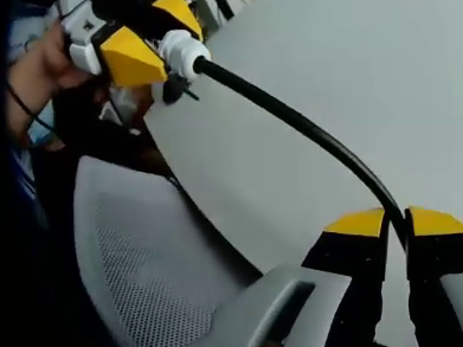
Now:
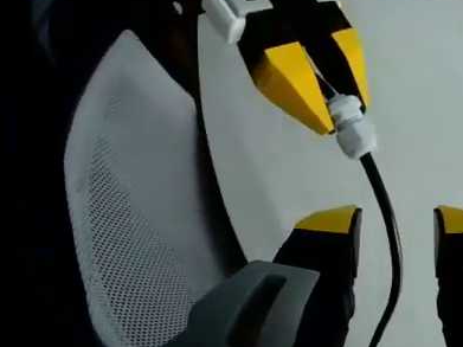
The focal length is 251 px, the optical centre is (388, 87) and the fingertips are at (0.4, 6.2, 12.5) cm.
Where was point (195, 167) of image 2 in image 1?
[195, 229]
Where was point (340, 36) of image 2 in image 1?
[160, 1]
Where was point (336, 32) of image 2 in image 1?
[156, 1]
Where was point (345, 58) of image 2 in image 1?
[166, 12]
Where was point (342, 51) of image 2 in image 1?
[163, 9]
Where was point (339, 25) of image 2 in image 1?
out of view
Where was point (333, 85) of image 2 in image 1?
[157, 37]
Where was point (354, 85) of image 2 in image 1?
[179, 24]
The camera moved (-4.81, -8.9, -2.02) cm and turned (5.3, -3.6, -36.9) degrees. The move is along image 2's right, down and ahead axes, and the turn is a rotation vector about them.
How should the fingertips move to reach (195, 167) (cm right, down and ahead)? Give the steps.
In image 1: (195, 229)
Lens distortion: too large to triangulate
Depth ≈ 23.1 cm
Right of the camera ≈ -23.8 cm
Down from the camera ≈ 10.0 cm
From the fingertips = (right, down, depth) − fingertips = (-23.8, 10.0, 23.1) − (0.4, 6.2, 12.5) = (-24.2, 3.8, 10.6) cm
Between the fingers? no
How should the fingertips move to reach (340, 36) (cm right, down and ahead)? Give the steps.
In image 1: (160, 1)
Lens distortion: too large to triangulate
Depth ≈ 13.9 cm
Right of the camera = (x − centre x) × depth ÷ focal length = (340 − 388) × 13.9 ÷ 251 = -2.7 cm
Down from the camera = (y − centre y) × depth ÷ focal length = (36 − 87) × 13.9 ÷ 251 = -2.8 cm
From the fingertips = (right, down, depth) − fingertips = (-2.7, -2.8, 13.9) − (0.4, 6.2, 12.5) = (-3.1, -9.0, 1.4) cm
Between the fingers? no
